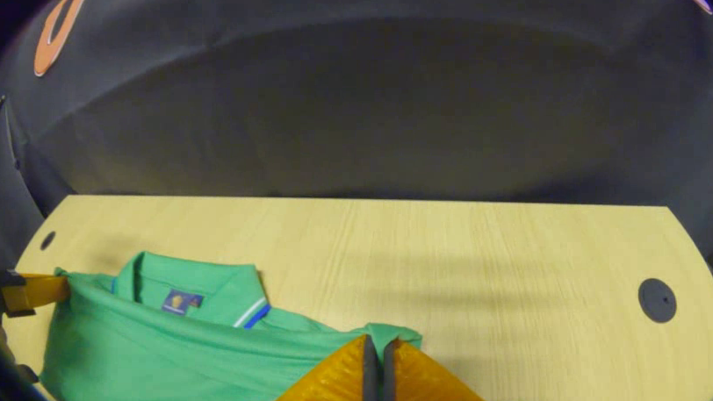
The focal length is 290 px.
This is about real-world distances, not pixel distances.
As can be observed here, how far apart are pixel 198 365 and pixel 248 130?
21.9cm

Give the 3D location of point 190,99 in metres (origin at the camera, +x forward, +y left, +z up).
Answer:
(0.214, 0.155, 0.109)

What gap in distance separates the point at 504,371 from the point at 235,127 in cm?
29.7

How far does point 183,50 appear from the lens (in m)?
0.177

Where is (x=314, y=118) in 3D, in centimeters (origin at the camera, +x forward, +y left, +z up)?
(22.0, 3.4, 7.6)

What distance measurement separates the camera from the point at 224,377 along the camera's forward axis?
12.9 cm

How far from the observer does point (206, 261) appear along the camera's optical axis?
0.725 ft

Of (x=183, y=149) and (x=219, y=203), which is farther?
(x=219, y=203)

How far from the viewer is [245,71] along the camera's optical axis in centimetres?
19.2

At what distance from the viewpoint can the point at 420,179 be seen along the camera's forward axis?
0.832 ft

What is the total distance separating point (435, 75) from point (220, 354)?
0.859 ft

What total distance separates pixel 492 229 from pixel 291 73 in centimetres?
22.0

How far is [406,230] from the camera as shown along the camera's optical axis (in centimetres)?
23.5

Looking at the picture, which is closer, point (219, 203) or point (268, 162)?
point (268, 162)

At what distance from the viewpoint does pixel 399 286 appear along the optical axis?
0.187 metres

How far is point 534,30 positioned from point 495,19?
30 millimetres

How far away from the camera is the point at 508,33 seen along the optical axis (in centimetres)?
14.0

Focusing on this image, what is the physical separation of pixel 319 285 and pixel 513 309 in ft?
0.456

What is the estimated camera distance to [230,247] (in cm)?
23.4

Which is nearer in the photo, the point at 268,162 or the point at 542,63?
the point at 542,63

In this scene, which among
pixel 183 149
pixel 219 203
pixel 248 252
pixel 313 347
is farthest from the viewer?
pixel 219 203

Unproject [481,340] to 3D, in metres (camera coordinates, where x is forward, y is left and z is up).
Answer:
(0.142, -0.077, -0.097)

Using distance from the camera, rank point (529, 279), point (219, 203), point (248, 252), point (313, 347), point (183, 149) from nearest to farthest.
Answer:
point (313, 347)
point (529, 279)
point (248, 252)
point (183, 149)
point (219, 203)
